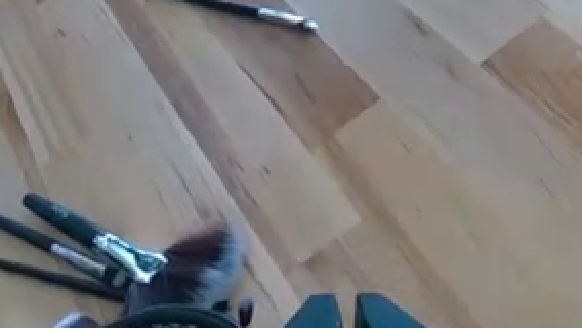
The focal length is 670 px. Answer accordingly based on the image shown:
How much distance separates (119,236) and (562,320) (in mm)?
216

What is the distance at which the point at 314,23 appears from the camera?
1.223ft

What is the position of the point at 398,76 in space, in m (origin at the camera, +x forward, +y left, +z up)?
(0.331, -0.053, 0.043)

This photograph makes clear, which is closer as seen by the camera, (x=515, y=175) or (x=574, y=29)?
(x=515, y=175)

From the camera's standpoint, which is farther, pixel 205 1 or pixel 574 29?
pixel 205 1

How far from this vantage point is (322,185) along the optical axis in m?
0.31

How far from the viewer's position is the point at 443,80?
320mm

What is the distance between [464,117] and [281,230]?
98 millimetres

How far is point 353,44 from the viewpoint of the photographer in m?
0.35

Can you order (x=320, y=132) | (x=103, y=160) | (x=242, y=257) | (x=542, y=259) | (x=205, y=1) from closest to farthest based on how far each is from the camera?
(x=542, y=259), (x=242, y=257), (x=320, y=132), (x=103, y=160), (x=205, y=1)

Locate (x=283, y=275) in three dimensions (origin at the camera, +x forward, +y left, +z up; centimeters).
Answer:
(29.4, 0.3, -5.0)

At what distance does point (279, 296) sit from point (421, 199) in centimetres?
7.5

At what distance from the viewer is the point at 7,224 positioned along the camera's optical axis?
37.4cm

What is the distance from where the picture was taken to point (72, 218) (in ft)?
1.16

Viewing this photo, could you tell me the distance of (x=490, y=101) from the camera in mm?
304

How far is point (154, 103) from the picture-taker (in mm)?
389

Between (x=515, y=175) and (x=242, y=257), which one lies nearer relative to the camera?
(x=515, y=175)

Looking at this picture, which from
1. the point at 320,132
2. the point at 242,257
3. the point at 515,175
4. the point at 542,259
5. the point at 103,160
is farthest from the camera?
the point at 103,160

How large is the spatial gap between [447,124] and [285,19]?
0.12 meters

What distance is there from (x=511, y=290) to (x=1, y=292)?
263 millimetres

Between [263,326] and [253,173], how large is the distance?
0.08 metres

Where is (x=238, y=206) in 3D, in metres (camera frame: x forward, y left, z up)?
(0.326, 0.026, -0.021)

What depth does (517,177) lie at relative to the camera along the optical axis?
0.913 feet
